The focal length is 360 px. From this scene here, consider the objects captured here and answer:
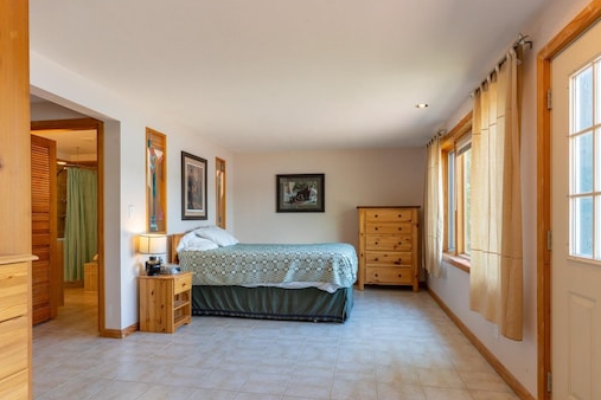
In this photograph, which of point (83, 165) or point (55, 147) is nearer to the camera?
point (55, 147)

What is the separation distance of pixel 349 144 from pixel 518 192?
384 cm

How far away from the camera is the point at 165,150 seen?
425 centimetres

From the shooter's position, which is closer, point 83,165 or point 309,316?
point 309,316

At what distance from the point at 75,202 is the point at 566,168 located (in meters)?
6.58

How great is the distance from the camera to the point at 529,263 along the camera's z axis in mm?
2145

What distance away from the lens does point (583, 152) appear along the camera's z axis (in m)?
1.72

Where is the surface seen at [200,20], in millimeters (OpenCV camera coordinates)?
(-588, -1055, 2177)

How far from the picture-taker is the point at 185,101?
3665 mm

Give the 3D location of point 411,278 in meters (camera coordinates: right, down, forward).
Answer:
(1.74, 1.24, 5.59)

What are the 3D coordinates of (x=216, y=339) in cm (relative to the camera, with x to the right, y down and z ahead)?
(-81, 134, 338)

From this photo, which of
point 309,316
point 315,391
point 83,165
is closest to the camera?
point 315,391

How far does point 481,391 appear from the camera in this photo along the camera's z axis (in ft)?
7.57

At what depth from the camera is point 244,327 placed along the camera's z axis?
379 centimetres

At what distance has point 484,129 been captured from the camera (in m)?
2.77

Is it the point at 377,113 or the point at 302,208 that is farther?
the point at 302,208

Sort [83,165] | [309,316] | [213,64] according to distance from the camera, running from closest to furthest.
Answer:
[213,64] → [309,316] → [83,165]

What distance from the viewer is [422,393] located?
89.7 inches

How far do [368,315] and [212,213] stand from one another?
112 inches

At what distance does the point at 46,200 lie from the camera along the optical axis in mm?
4242

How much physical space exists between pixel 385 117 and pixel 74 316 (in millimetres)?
4376

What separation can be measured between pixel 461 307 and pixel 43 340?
13.5 ft

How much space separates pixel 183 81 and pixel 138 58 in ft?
1.57
